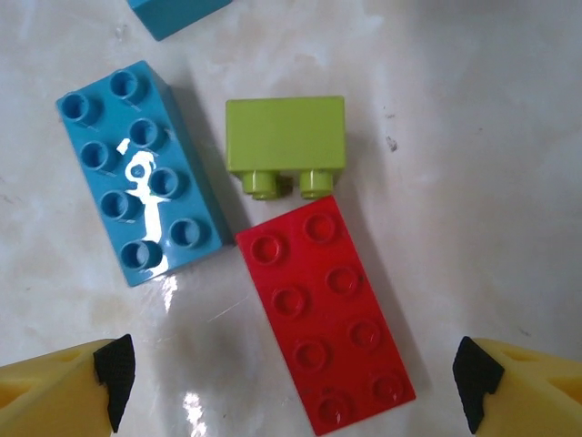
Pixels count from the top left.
Q: Order the surface at (x=408, y=413) and the light green brick @ (x=286, y=137) by distance to the camera: which is closest? Tell me briefly.
A: the light green brick @ (x=286, y=137)
Q: How far is the light green brick @ (x=286, y=137) away from the long blue brick @ (x=141, y=173)? A rough figure will do. Answer in a sentence.
A: That's roughly 5 cm.
Q: I want to know how far the red brick @ (x=326, y=314) is from the camera. A rough figure will do. Tell me briefly.
A: Approximately 10 cm.
Q: How far does the surface at (x=191, y=411) lie from the point of view of this shot? A rough figure will do. Tell me briefly.
A: Depth: 12 cm.
